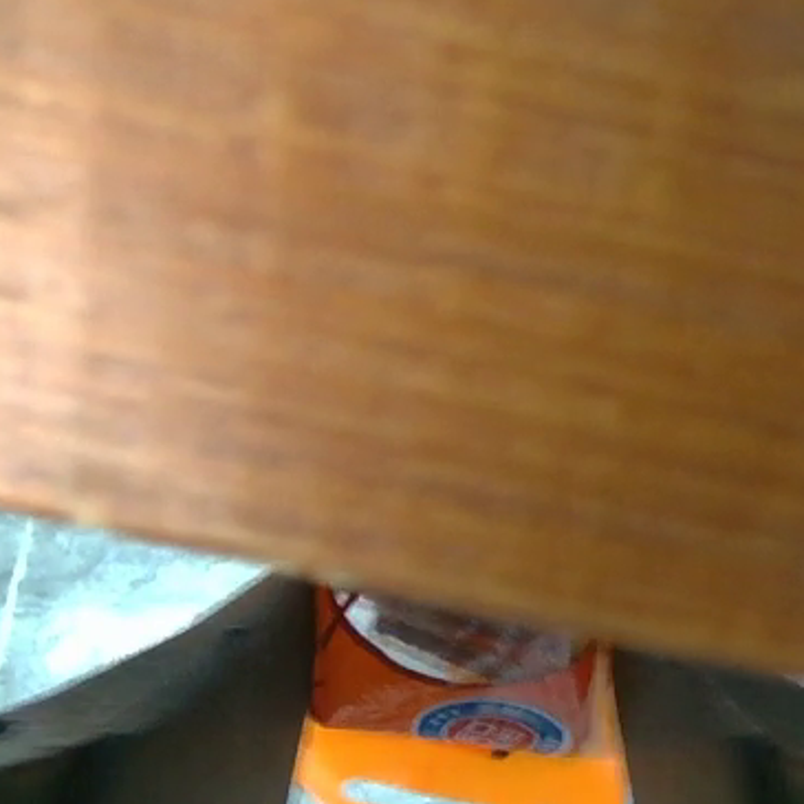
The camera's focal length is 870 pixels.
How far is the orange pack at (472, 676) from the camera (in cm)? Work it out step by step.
Real size ≈ 4.3 cm
Endpoints: (318, 655), (588, 693)
Size in pixels = sqrt((588 - 318)^2 + (693 - 655)^2) = 273 px
Distance from the camera = focal length * real size / size in pixels = 870 * 4.3 / 273 = 13.7 cm
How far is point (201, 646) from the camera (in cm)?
10.1
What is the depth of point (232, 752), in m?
0.100
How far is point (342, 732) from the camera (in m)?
0.140
